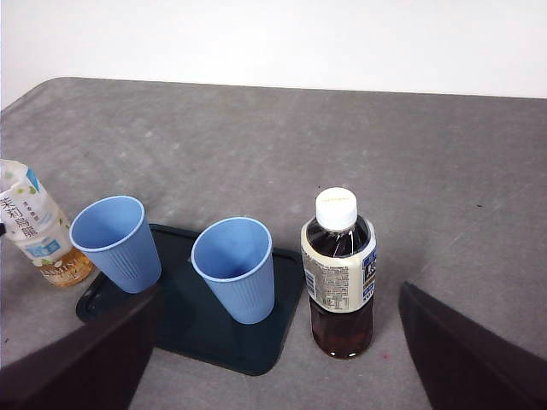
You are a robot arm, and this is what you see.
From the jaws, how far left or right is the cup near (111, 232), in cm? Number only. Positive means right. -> -20.9
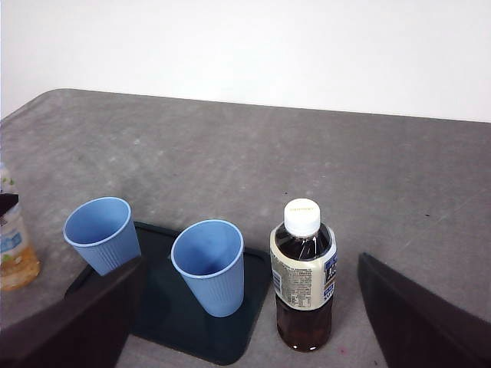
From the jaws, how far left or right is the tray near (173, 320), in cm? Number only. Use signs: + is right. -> -10.1
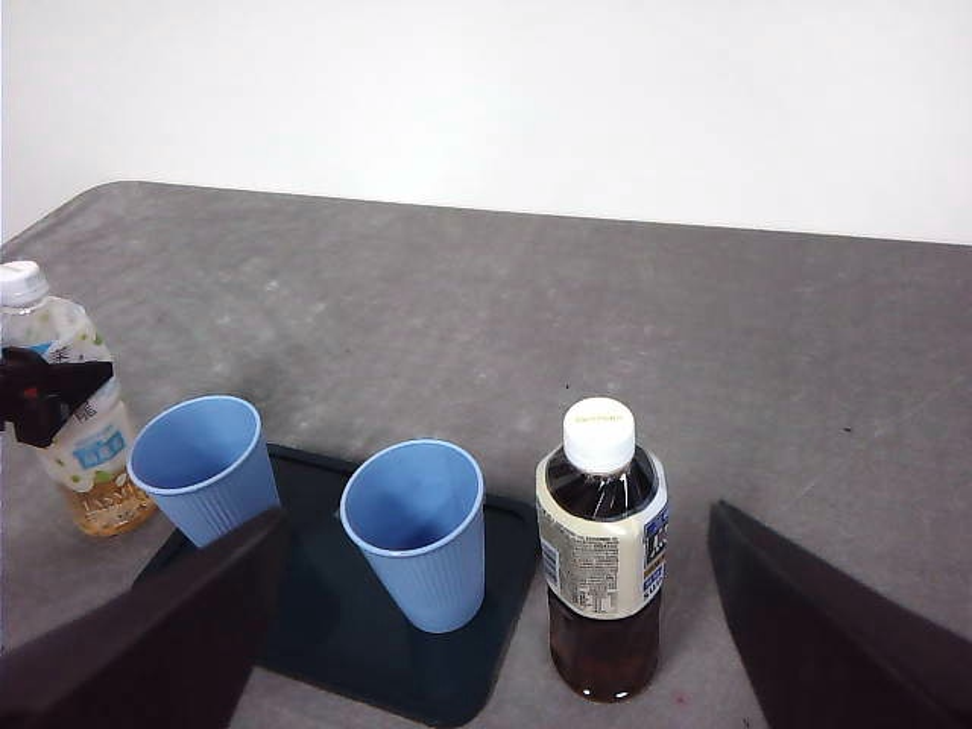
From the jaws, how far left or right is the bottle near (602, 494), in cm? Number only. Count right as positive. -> +4.5
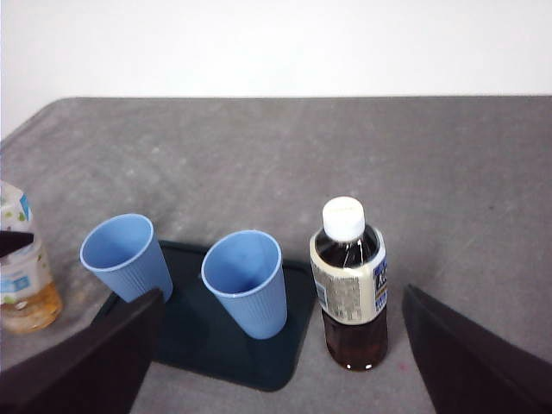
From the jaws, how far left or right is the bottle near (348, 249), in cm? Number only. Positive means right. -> +4.8
